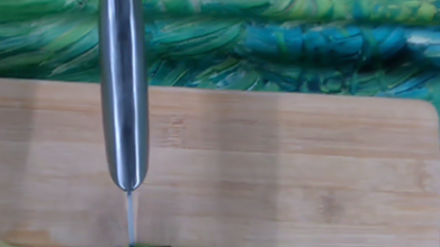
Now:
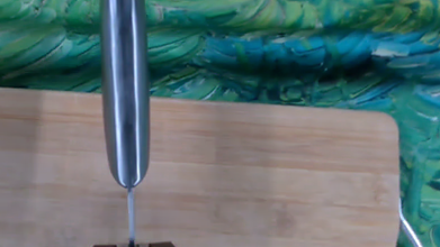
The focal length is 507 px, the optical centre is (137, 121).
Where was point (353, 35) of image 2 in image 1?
[385, 25]
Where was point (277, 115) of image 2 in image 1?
[319, 103]
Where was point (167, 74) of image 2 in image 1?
[209, 66]
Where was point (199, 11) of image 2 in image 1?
[238, 7]
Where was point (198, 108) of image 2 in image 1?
[242, 98]
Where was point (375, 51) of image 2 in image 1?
[410, 38]
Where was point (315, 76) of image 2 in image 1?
[354, 67]
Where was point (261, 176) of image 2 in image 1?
[308, 164]
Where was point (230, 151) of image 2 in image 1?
[276, 139]
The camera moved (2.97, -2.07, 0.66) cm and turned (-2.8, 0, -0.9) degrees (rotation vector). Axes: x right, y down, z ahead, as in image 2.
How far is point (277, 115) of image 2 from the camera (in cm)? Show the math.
In image 1: (319, 103)
Lens distortion: small
Corrected for the turn = (319, 103) rotated by (2.8, 0, 0.9) degrees = (320, 81)
Disparity in x = 320 − 277 = 43 px
Pixels from centre = 320 − 137 = 183 px
Depth = (focal length × move right − pixels from centre × move ahead) ÷ disparity = (507 × 2.97 − 183 × 0.66) ÷ 43 = (1505.79 − 120.78) ÷ 43 = 1385.01 ÷ 43 = 32.2 cm
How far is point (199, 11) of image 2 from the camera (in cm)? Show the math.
In image 1: (238, 7)
Lens distortion: small
Corrected for the turn = (238, 7) rotated by (2.8, 0, 0.9) degrees = (241, -18)
Disparity in x = 241 − 199 = 42 px
Pixels from centre = 241 − 137 = 104 px
Depth = (focal length × move right − pixels from centre × move ahead) ÷ disparity = (507 × 2.97 − 104 × 0.66) ÷ 42 = (1505.79 − 68.64) ÷ 42 = 1437.15 ÷ 42 = 34.2 cm
